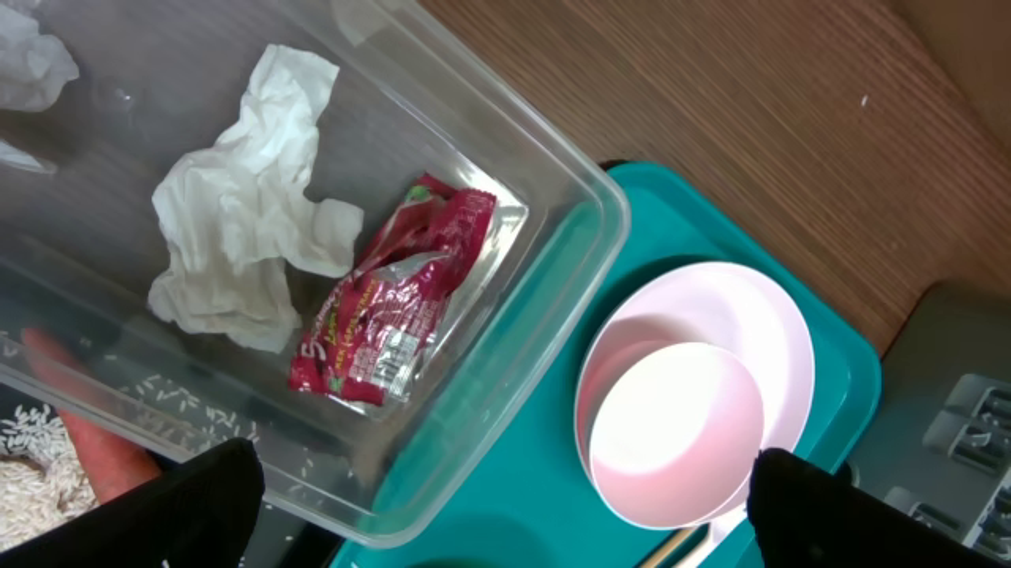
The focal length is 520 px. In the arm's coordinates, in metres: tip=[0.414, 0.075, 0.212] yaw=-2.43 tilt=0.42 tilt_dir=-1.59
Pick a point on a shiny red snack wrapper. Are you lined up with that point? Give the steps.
Shiny red snack wrapper: pixel (367, 340)
Spot straight below the gripper: (408, 303)
Gap right in the picture ≈ -0.021 m
Gap up in the picture ≈ -0.018 m
Picture right, in the arm's axes = (cos(yaw), sin(yaw)) = (cos(-2.43), sin(-2.43)) = (-0.757, -0.653)
Picture up, in the arm's axes = (-sin(yaw), cos(yaw)) = (0.653, -0.757)
Move = gap right · picture right + gap up · picture up = -0.021 · (-0.757, -0.653) + (-0.018) · (0.653, -0.757) = (0.004, 0.027) m
Goal = tip + move = (0.414, 0.075) + (0.004, 0.027) = (0.418, 0.102) m
Length of the move = √(0.004² + 0.027²) = 0.027 m
Lined up (within 0.02 m)? 0.027 ≥ 0.02, so no
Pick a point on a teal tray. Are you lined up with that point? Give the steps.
Teal tray: pixel (525, 518)
Spot straight below the gripper: (408, 303)
Gap right in the picture ≈ 0.078 m
Gap up in the picture ≈ -0.159 m
Picture right, in the arm's axes = (cos(yaw), sin(yaw)) = (cos(-2.43), sin(-2.43)) = (-0.757, -0.653)
Picture up, in the arm's axes = (-sin(yaw), cos(yaw)) = (0.653, -0.757)
Move = gap right · picture right + gap up · picture up = 0.078 · (-0.757, -0.653) + (-0.159) · (0.653, -0.757) = (-0.163, 0.069) m
Goal = tip + move = (0.414, 0.075) + (-0.163, 0.069) = (0.251, 0.144) m
Length of the move = √((-0.163)² + 0.069²) = 0.177 m
Lined up (within 0.02 m)? 0.177 ≥ 0.02, so no
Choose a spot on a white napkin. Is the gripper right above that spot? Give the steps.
White napkin: pixel (240, 220)
Spot straight below the gripper: (408, 303)
Gap right in the picture ≈ -0.077 m
Gap up in the picture ≈ 0.041 m
Picture right, in the arm's axes = (cos(yaw), sin(yaw)) = (cos(-2.43), sin(-2.43)) = (-0.757, -0.653)
Picture up, in the arm's axes = (-sin(yaw), cos(yaw)) = (0.653, -0.757)
Move = gap right · picture right + gap up · picture up = -0.077 · (-0.757, -0.653) + 0.041 · (0.653, -0.757) = (0.085, 0.019) m
Goal = tip + move = (0.414, 0.075) + (0.085, 0.019) = (0.499, 0.094) m
Length of the move = √(0.085² + 0.019²) = 0.087 m
Lined up (within 0.02 m)? 0.087 ≥ 0.02, so no
